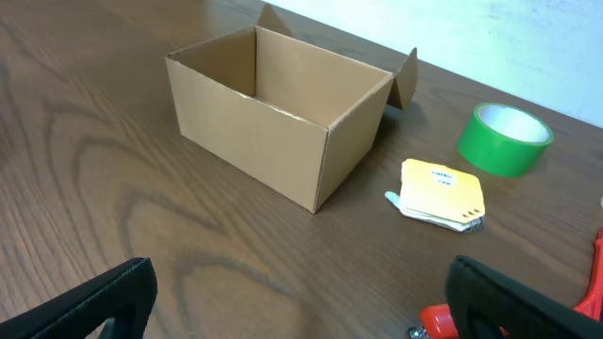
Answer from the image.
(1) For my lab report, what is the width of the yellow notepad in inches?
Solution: Probably around 3.2 inches.
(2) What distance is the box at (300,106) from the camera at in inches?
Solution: 16.2 inches from the camera.
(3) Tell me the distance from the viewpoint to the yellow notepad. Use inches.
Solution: Estimated at 11.8 inches.
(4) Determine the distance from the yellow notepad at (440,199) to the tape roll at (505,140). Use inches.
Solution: roughly 4.5 inches
